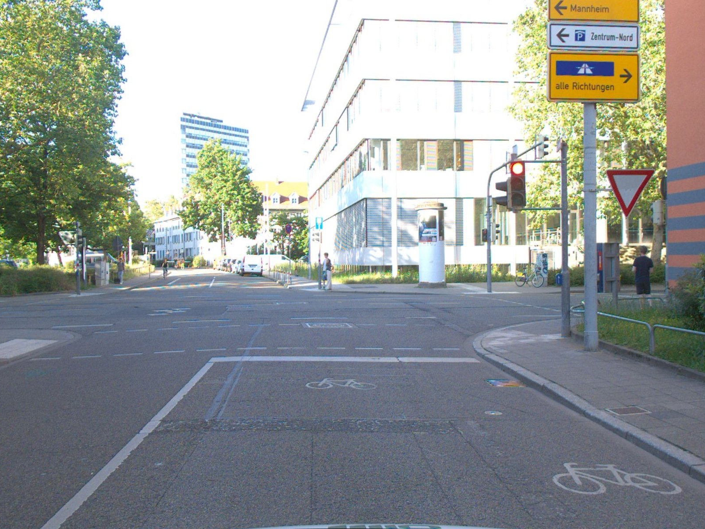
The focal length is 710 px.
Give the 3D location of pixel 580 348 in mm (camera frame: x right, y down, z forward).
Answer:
(3697, 1304, 11564)

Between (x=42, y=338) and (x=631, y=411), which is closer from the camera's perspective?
(x=631, y=411)

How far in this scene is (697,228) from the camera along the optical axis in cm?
1633

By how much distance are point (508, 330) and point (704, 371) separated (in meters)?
6.89

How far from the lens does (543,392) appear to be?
885 centimetres

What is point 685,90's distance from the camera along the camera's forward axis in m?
16.7

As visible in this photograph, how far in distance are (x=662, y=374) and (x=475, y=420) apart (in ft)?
10.6

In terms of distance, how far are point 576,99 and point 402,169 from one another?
4108 cm

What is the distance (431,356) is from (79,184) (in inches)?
1233

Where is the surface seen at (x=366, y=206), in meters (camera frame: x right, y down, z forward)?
(0.93, -3.70, 47.33)

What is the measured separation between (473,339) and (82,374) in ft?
24.5

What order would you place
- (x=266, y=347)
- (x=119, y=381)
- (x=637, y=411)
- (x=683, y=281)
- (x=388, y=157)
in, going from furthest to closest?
(x=388, y=157) → (x=266, y=347) → (x=683, y=281) → (x=119, y=381) → (x=637, y=411)

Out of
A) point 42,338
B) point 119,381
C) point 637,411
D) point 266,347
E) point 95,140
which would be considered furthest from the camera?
point 95,140

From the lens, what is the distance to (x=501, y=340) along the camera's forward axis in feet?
44.7

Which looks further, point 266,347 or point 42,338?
point 42,338

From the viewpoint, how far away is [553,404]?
8.08 metres

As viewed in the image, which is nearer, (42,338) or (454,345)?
(454,345)

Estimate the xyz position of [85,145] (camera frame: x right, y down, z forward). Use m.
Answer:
(-12.98, -5.50, 34.49)

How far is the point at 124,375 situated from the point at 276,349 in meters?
2.99

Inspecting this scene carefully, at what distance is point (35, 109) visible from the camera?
3569 cm

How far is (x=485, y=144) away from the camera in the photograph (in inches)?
1899

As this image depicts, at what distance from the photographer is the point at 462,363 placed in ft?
36.1

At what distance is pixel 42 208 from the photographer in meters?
43.0
